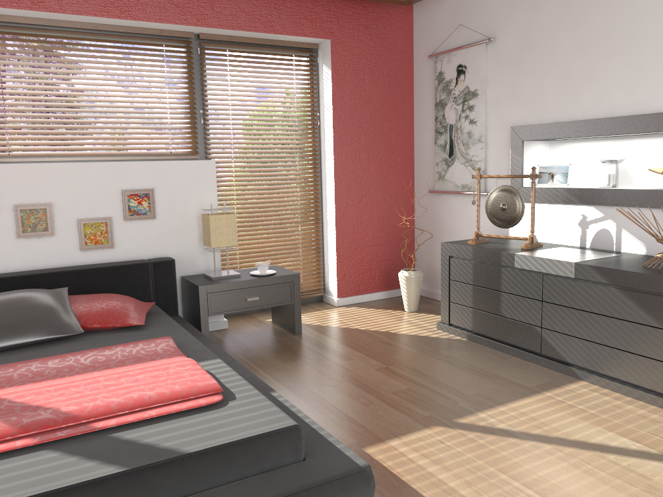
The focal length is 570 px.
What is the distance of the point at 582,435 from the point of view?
2384mm

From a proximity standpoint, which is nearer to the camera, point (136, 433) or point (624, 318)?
point (136, 433)

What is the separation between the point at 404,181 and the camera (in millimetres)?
4908

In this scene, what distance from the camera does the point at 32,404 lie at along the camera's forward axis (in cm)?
195

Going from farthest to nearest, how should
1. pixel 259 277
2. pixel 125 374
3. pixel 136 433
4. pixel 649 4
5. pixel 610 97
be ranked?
pixel 259 277
pixel 610 97
pixel 649 4
pixel 125 374
pixel 136 433

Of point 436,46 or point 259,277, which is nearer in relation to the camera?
point 259,277

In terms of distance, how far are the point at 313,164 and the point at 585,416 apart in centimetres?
285

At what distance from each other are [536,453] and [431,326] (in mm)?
1818

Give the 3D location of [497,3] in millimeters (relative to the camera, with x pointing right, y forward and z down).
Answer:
(1150, 3976, -1697)

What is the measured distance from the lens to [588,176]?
376 cm

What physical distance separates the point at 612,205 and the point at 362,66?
7.26 ft

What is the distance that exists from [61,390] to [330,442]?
0.99 meters

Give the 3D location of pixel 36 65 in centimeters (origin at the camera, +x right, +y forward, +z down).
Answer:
(-185, 361, -115)

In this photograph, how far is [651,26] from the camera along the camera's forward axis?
3.07 meters

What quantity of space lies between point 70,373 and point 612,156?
3.28 meters

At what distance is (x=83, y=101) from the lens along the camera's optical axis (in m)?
3.83

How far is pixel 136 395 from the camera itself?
78.8 inches

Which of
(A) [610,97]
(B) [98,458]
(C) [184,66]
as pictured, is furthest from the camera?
(C) [184,66]

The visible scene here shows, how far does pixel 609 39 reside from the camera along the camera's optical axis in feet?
10.8

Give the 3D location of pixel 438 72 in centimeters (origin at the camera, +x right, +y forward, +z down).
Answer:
(84, 454, -140)

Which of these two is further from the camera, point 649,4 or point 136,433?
point 649,4

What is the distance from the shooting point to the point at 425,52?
184 inches

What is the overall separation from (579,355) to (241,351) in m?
1.96
